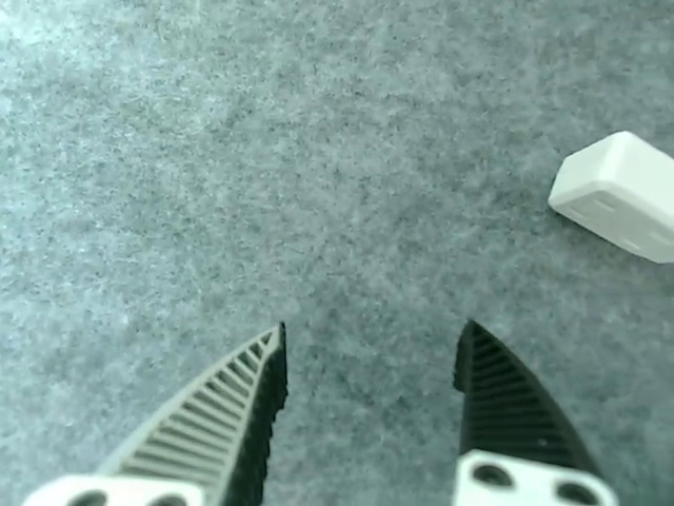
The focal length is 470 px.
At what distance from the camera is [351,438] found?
6.09 inches

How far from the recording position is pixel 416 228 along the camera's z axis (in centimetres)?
16.8

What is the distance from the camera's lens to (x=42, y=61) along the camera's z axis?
0.169 m

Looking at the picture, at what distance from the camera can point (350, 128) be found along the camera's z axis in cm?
17.3

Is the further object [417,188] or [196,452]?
[417,188]

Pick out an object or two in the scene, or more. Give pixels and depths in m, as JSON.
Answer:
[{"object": "white socket block", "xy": [622, 194], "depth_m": 0.143}]

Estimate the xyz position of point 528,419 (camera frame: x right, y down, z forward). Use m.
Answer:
(0.035, 0.030, 0.088)

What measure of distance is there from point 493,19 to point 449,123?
0.047 metres

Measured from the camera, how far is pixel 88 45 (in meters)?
0.171

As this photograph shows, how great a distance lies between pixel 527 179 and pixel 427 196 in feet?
0.124

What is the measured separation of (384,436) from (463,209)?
0.083 meters

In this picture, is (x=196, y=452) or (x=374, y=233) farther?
(x=374, y=233)

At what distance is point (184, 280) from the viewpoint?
0.525 ft

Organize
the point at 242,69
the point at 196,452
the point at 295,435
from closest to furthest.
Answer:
the point at 196,452, the point at 295,435, the point at 242,69

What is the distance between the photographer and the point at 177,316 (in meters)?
0.158

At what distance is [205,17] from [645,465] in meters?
0.220

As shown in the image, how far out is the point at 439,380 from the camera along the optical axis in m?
0.160

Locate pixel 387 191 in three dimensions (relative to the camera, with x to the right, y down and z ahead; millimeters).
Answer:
(18, -22, 169)
